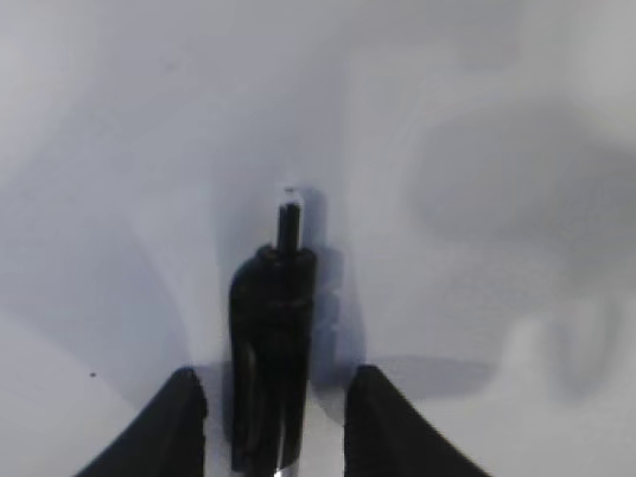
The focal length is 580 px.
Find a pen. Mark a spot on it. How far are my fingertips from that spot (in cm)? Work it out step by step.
Where the fingertips would meet: at (270, 384), depth ~ 12.1 cm
Pen: at (272, 287), depth ~ 10.3 cm
Ahead = object depth - fingertip depth = 10.3 - 12.1 = -1.8 cm
Right of the fingertips ~ 0.0 cm
Down from the fingertips ~ -2.1 cm
Straight-line distance = sqrt(ahead**2 + right**2 + down**2) = sqrt((-1.8)**2 + 0.0**2 + (-2.1)**2) = 2.8 cm
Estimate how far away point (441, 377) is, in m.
0.122
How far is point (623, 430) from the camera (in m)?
0.130
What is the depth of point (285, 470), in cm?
11.6
